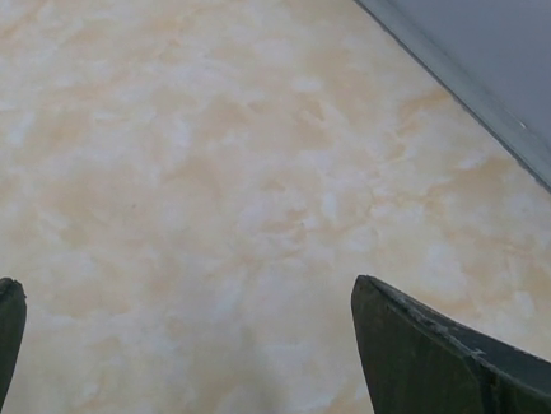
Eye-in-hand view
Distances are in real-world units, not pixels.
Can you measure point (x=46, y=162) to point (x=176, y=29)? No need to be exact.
about 12 cm
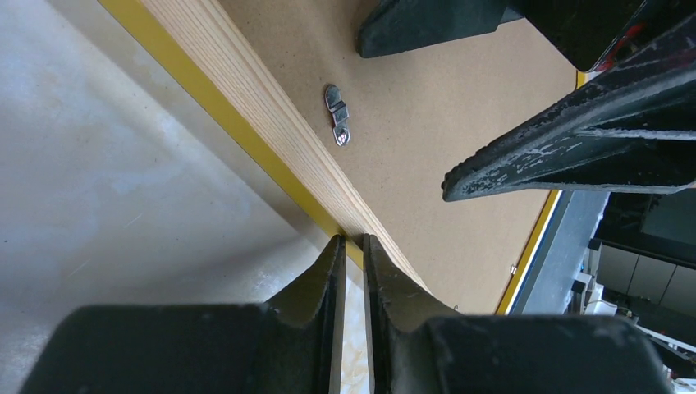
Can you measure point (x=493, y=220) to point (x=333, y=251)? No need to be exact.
about 21 cm
